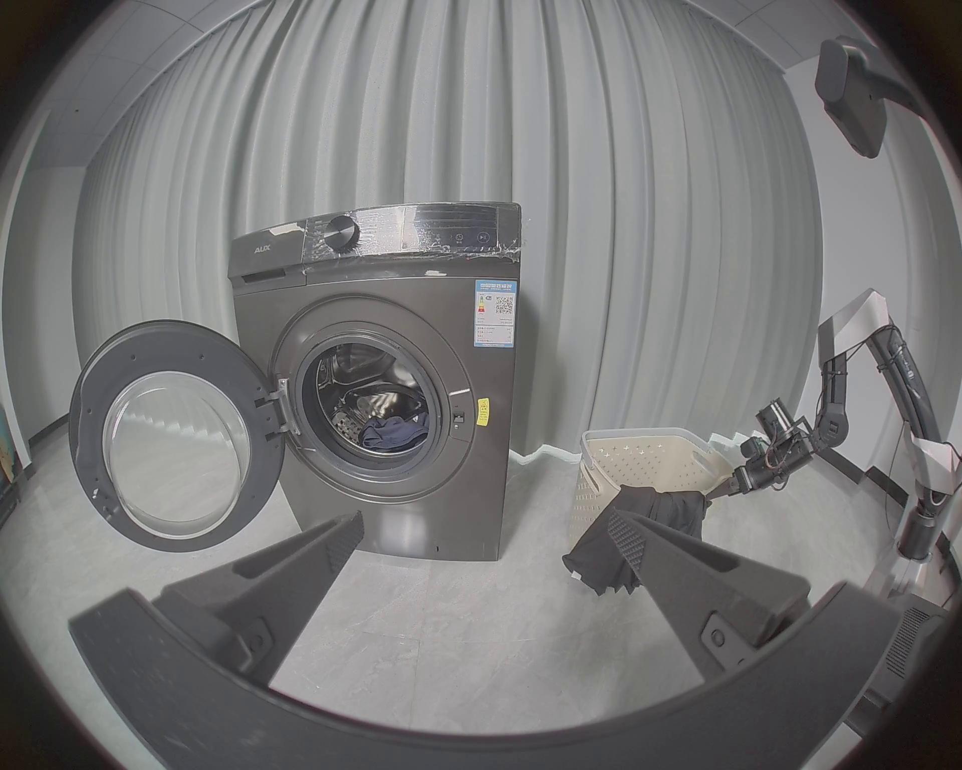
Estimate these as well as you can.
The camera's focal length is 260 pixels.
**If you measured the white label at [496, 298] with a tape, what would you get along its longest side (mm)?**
Best guess, 108 millimeters.

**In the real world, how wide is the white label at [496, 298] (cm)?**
Probably around 6.7 centimeters.

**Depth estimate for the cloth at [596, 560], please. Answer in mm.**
About 468 millimeters from the camera.

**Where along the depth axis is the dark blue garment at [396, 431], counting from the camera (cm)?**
It's 68.5 centimeters away.

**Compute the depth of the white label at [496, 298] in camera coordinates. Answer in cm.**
41.2 centimeters.

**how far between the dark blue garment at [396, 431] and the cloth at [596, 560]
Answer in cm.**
About 58.4 centimeters.

